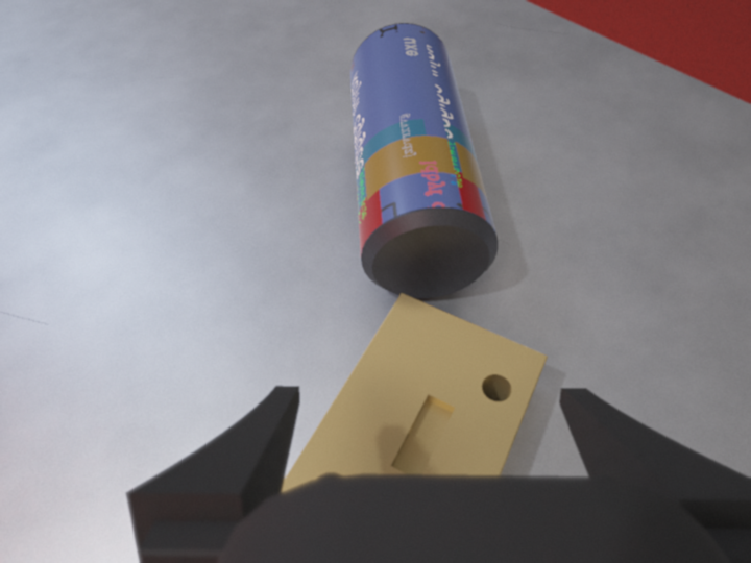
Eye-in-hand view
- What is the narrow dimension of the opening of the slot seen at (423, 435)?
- 0.4 inches
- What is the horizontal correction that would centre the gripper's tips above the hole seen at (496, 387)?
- 1.3 inches
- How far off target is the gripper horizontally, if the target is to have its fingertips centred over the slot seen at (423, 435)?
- 0.2 inches
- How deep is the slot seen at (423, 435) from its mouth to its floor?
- 0.2 inches
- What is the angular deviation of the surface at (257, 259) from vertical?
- 90°
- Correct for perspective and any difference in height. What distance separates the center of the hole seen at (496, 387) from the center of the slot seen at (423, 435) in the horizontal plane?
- 1.2 inches
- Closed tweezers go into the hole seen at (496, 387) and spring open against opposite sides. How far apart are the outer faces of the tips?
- 0.4 inches
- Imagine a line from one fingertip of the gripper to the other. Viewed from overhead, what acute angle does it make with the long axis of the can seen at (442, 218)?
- 86°
